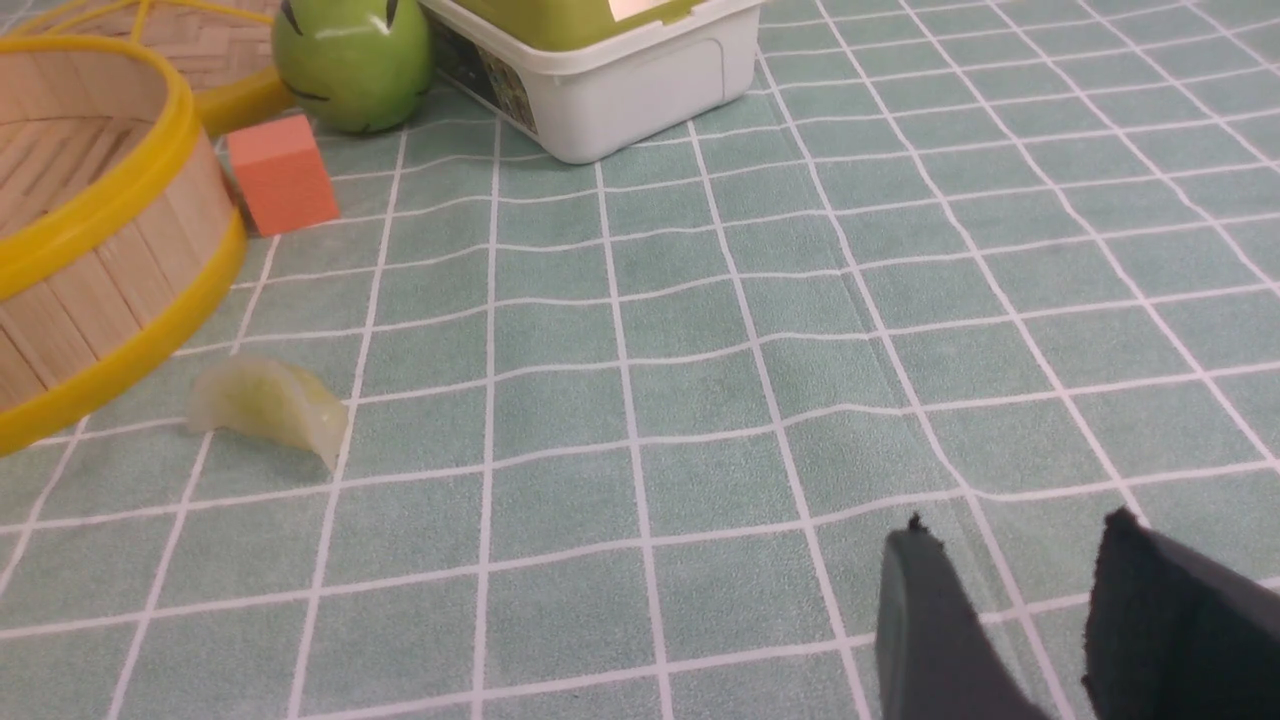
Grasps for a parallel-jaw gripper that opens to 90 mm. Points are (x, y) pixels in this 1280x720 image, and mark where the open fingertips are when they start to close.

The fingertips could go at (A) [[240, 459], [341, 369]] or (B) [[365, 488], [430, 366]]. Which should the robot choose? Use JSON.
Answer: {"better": "A", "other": "misses"}

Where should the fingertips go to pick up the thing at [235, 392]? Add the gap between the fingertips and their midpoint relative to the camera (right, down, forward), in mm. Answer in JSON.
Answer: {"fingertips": [[236, 454], [315, 367]], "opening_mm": 44, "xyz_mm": [-132, 11, 315]}

